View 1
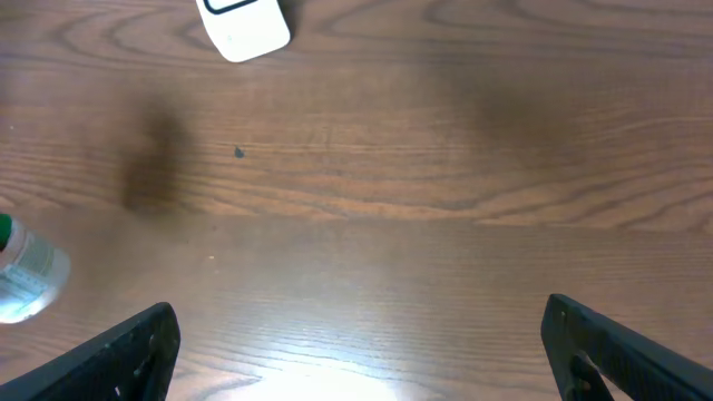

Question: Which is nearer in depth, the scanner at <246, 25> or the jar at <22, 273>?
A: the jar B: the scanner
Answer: A

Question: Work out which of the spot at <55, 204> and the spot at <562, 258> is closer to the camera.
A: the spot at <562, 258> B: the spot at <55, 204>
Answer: A

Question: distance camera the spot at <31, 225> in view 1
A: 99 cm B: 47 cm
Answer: B

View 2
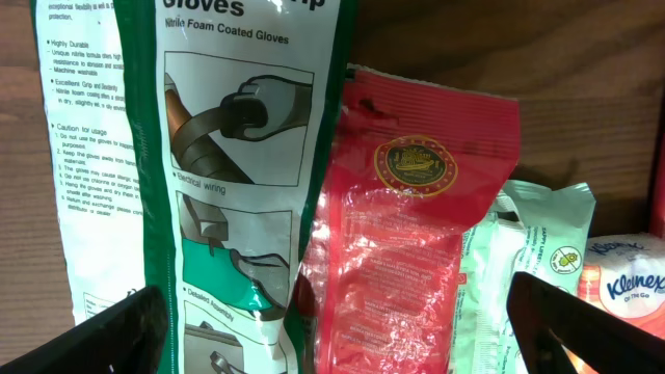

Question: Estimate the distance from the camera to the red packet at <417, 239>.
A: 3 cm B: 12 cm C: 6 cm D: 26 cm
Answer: B

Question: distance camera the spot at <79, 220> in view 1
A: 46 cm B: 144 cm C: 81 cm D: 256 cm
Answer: A

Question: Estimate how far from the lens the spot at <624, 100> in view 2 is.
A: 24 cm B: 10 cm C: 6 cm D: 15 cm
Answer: D

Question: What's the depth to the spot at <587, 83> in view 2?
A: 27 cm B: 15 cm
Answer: B

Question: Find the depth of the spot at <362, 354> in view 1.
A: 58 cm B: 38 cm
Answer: B

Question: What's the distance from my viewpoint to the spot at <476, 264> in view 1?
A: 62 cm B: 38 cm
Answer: B

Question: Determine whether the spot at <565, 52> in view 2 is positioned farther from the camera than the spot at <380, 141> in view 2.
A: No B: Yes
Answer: B

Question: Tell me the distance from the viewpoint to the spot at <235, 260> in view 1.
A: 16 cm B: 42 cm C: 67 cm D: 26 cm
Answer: B

